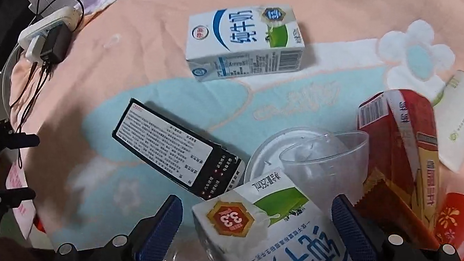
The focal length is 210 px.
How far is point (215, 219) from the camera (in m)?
0.107
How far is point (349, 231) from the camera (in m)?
0.089
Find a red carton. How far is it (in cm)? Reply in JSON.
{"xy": [401, 140], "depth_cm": 12.3}
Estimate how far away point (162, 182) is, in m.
0.180
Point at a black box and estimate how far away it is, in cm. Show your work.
Position in the image: (176, 147)
Endpoints: (164, 176), (190, 130)
Size in the image = √((190 - 164)² + (176 - 130)²) = 53 px
Real size ≈ 4.4 cm
Depth = focal length × real size / size in the image = 210 × 4.4 / 53 = 17.4 cm
